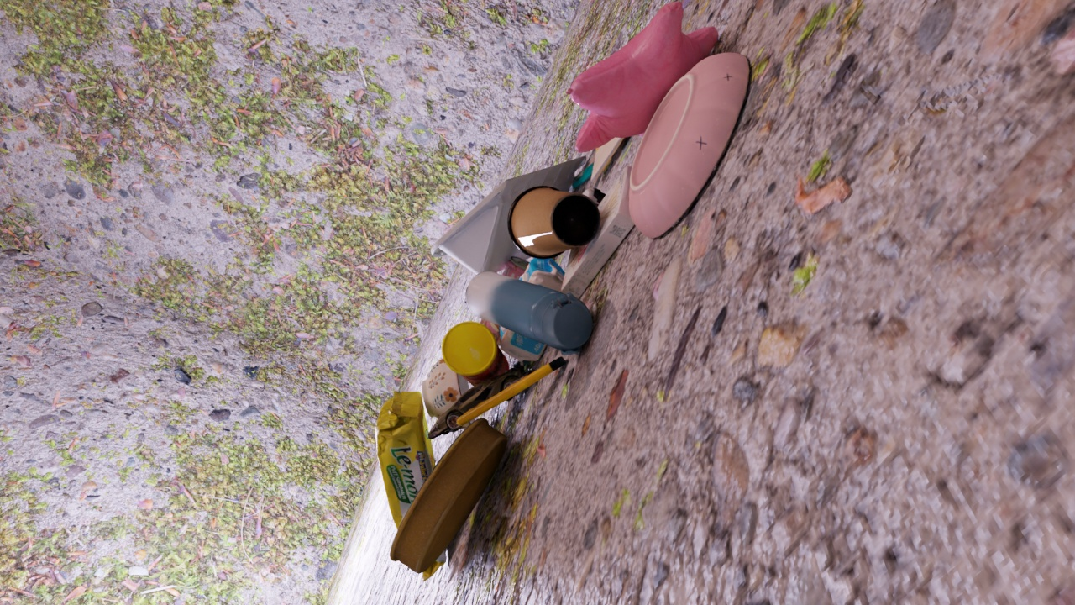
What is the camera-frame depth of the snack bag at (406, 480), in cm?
110.8
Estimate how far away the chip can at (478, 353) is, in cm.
109.1
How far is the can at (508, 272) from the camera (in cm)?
130.4
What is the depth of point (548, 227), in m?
0.883
